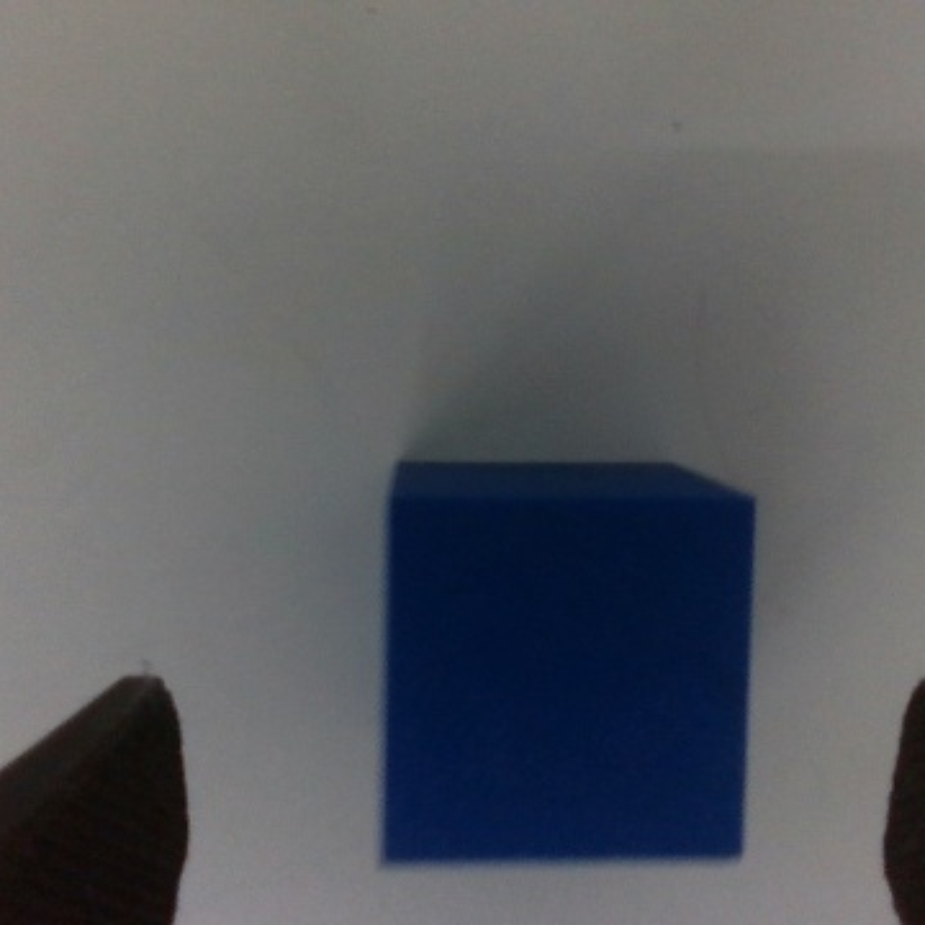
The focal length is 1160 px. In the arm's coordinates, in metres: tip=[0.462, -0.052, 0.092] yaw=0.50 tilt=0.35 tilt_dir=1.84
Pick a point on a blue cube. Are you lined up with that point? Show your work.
Blue cube: pixel (569, 659)
Going straight down, the gripper lands at: (497, 713)
Error right in the image ≈ 0.009 m
Error up in the image ≈ 0.006 m
Image right, in the arm's axes = (cos(yaw), sin(yaw)) = (cos(0.50), sin(0.50)) = (0.878, 0.479)
Image up, in the arm's axes = (-sin(yaw), cos(yaw)) = (-0.479, 0.878)
Move = error right × image right + error up × image up = 0.009 × (0.878, 0.479) + 0.006 × (-0.479, 0.878) = (0.005, 0.010) m
Target = tip + move = (0.462, -0.052) + (0.005, 0.010) = (0.467, -0.042) m
Length of the move = √(0.005² + 0.010²) = 0.011 m
Lined up (within 0.02 m)? 0.011 < 0.02, so yes
